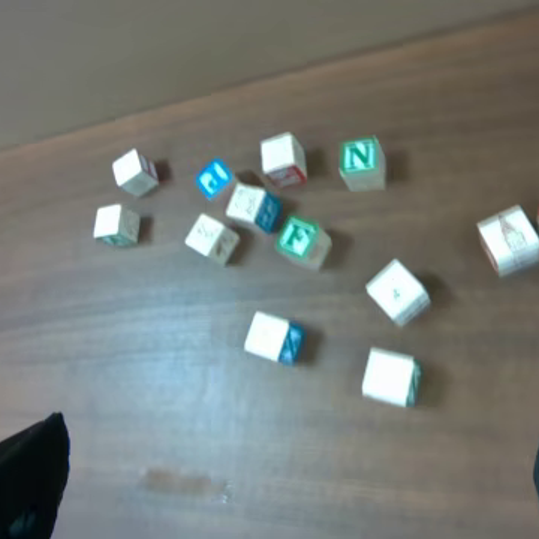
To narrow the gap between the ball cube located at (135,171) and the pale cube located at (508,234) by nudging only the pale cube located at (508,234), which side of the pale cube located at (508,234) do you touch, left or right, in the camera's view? Right
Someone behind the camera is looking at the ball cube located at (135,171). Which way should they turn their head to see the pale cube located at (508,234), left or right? Right
